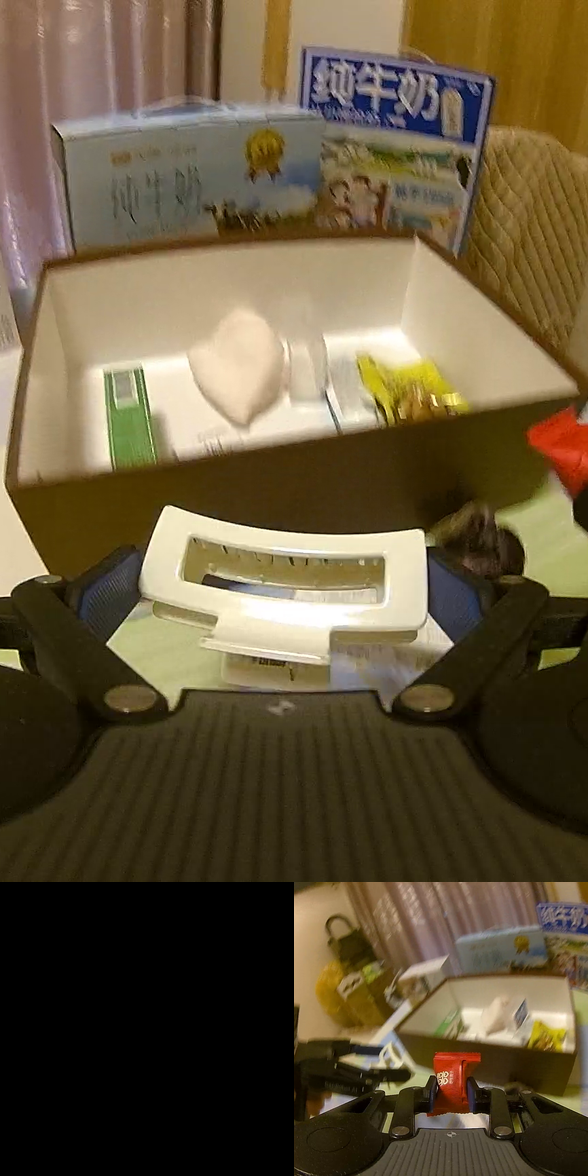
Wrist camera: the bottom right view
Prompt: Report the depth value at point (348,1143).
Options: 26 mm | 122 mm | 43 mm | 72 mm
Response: 43 mm

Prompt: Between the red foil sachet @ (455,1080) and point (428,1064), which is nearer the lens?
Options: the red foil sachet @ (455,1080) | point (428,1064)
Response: the red foil sachet @ (455,1080)

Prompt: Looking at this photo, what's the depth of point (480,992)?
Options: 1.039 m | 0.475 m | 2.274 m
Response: 0.475 m

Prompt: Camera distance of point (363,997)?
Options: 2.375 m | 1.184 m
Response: 1.184 m

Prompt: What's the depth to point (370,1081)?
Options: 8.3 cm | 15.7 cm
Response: 15.7 cm

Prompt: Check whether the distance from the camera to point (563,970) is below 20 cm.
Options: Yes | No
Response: No

